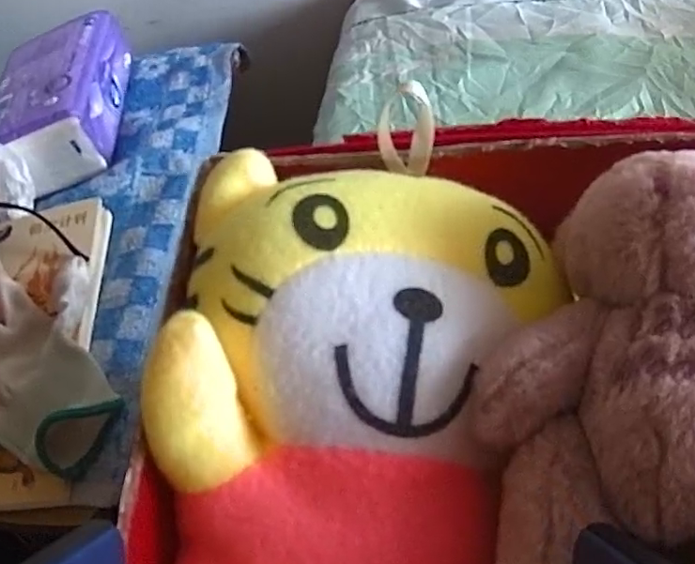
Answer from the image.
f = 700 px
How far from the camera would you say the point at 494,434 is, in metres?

The point at 494,434 sits about 0.166 metres away.

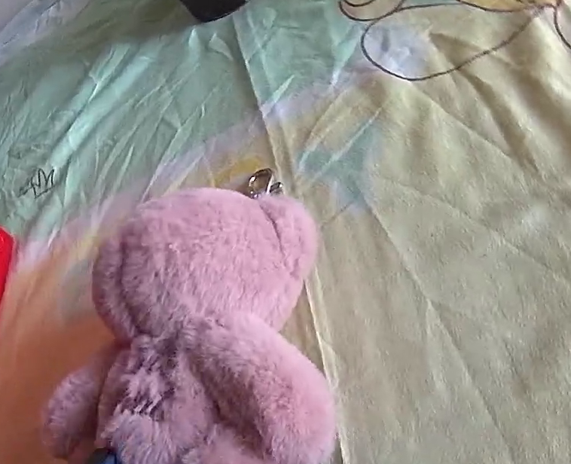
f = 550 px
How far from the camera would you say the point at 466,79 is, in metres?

The point at 466,79 sits about 0.220 metres away.

